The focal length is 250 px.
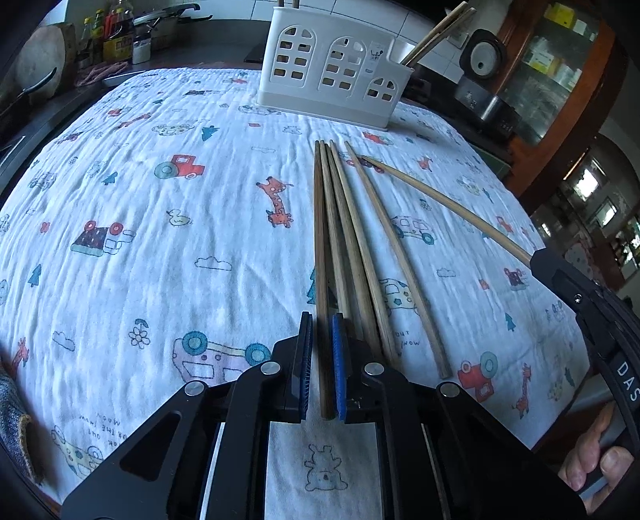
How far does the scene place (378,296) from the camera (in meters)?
0.142

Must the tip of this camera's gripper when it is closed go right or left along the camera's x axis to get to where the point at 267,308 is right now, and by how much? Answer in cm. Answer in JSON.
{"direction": "left", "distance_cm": 2.9}

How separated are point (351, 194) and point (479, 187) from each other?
25.4cm

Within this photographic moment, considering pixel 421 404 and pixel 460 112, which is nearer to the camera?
pixel 421 404

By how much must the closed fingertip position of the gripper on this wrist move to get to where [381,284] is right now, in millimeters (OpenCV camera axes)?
(38, -18, 25)

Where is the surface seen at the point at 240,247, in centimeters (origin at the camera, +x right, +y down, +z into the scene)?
(-5.0, -0.7, 14.4)

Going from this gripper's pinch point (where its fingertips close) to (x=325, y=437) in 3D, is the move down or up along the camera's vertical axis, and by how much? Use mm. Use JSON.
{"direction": "down", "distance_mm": 50}

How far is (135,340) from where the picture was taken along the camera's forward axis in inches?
3.68

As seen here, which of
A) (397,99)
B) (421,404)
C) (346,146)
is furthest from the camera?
(397,99)

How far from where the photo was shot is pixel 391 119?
1.204 feet

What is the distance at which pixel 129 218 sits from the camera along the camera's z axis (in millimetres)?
130

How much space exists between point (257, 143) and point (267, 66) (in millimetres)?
127

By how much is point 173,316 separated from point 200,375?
0.111 feet

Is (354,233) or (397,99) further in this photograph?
(397,99)

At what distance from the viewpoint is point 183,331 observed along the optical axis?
10.6 centimetres

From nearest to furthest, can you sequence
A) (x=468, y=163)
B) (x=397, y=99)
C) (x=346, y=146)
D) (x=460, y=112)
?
(x=346, y=146), (x=397, y=99), (x=468, y=163), (x=460, y=112)

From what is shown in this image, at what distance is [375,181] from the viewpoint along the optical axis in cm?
22.3

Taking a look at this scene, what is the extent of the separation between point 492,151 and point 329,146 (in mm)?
908

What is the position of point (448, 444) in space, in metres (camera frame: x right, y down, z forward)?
(0.035, 0.052, 0.047)

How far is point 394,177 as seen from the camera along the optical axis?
239 millimetres

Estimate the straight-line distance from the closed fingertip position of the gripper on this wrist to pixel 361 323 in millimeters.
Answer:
22

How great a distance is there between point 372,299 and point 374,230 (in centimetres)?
5.9

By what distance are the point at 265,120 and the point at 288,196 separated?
0.444ft

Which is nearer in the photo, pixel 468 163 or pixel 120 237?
pixel 120 237

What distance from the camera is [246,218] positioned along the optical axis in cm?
15.8

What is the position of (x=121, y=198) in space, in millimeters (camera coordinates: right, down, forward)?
(-153, -45, 136)

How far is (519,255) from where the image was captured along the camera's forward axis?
111 mm
